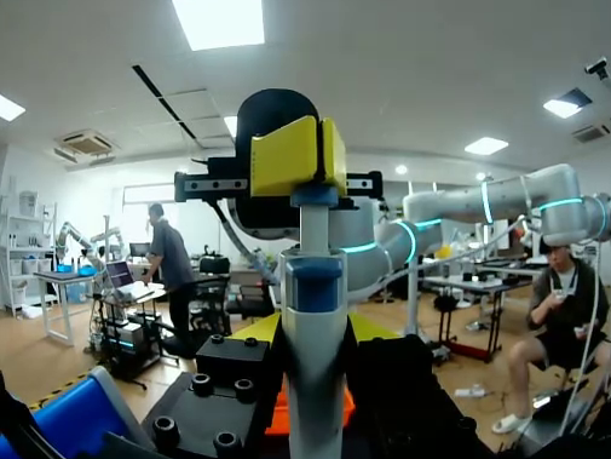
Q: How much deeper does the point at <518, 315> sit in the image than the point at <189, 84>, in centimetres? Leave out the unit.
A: 56
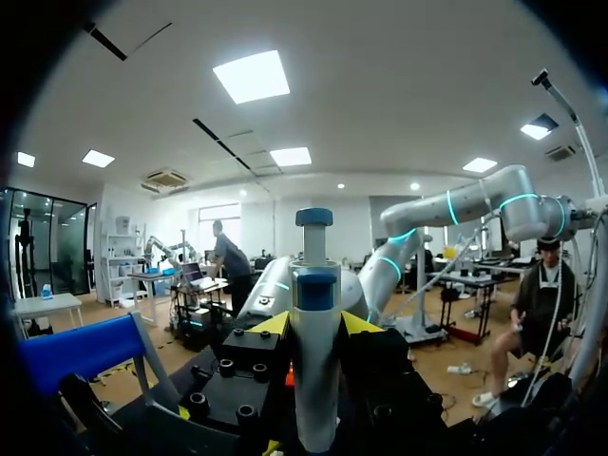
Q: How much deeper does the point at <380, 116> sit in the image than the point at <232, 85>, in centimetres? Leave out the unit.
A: 69
